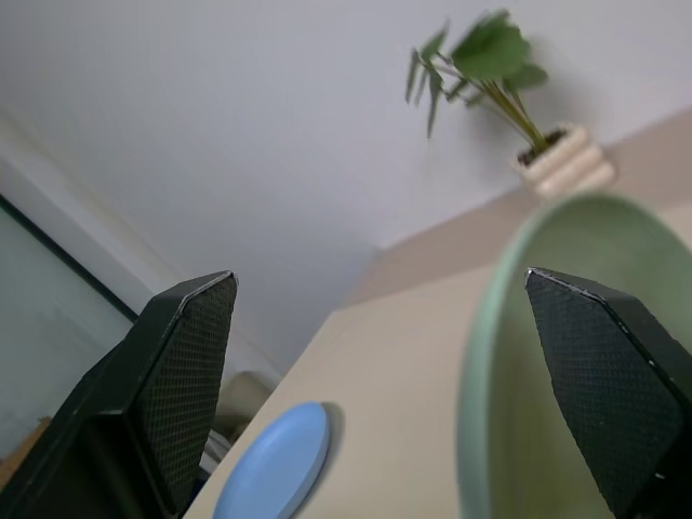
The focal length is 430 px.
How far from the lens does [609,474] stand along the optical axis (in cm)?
7.3

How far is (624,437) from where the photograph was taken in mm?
69

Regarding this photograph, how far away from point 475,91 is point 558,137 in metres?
0.135

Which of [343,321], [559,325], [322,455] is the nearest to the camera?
[559,325]

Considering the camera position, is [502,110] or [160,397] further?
[502,110]

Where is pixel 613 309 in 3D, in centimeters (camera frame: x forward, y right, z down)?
(7.2, 4.6, 0.8)

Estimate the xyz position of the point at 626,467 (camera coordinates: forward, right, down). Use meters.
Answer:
(0.068, 0.046, 0.034)

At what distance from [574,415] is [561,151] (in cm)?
52.0

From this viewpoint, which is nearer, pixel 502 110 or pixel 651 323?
pixel 651 323

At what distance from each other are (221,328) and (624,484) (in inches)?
3.11

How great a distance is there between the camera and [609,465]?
0.238ft

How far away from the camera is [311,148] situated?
838 mm

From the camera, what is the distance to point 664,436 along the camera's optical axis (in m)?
0.061

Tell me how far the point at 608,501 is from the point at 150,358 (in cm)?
8.0

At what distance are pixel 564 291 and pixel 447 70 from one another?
0.566 metres

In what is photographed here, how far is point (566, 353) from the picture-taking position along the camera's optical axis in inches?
3.38

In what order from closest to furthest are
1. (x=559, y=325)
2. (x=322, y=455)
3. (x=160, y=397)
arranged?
(x=160, y=397) < (x=559, y=325) < (x=322, y=455)

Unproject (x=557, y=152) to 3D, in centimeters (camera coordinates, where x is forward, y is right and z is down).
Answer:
(52.4, 26.7, -13.3)

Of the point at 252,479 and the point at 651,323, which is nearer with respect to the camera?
the point at 651,323

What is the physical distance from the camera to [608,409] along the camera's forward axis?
0.238 feet

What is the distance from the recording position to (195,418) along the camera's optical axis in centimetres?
7.5

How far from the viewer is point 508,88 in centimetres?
53.1

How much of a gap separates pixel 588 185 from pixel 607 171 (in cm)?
2.7
